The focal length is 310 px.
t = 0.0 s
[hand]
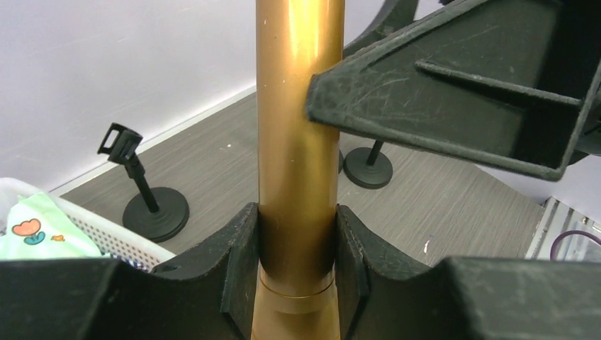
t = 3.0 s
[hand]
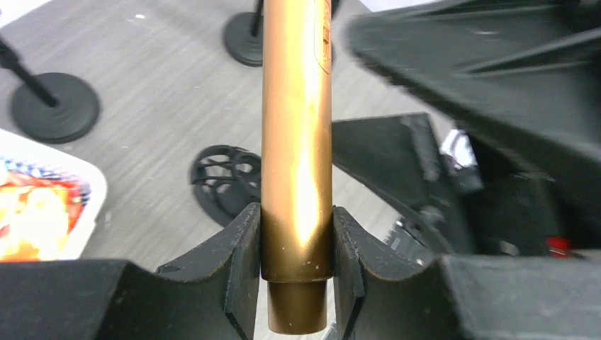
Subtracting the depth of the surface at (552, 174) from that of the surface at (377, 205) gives 49.2 cm.
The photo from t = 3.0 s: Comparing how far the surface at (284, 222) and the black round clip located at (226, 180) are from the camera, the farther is the black round clip located at (226, 180).
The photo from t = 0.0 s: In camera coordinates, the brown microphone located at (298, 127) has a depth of 10.8 cm.
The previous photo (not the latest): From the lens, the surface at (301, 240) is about 11.9 cm away.
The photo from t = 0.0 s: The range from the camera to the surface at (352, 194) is 63.6 cm.
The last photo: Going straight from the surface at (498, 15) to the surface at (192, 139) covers 47.9 cm.
